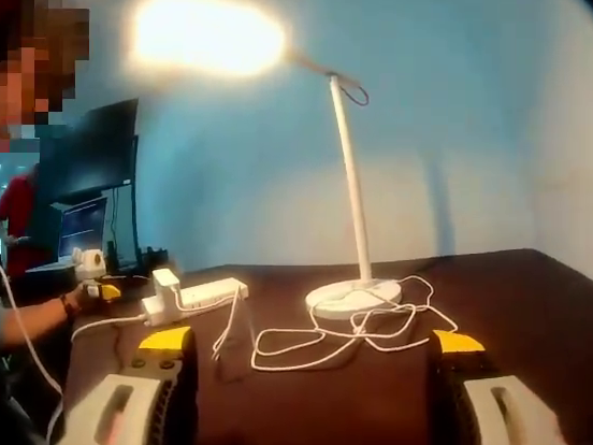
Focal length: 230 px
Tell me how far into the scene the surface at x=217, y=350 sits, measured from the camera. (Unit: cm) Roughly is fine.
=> Roughly 21 centimeters.
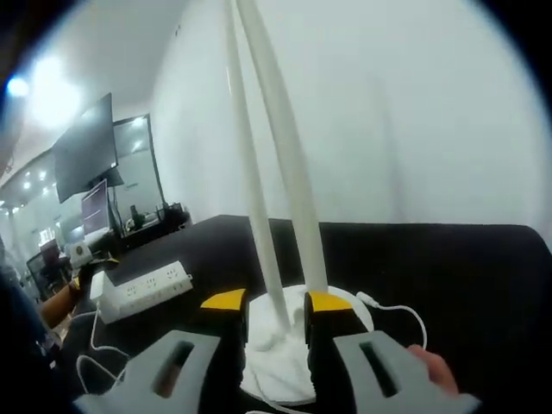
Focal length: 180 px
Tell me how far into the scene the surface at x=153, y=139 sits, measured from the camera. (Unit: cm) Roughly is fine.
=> Roughly 210 centimeters.
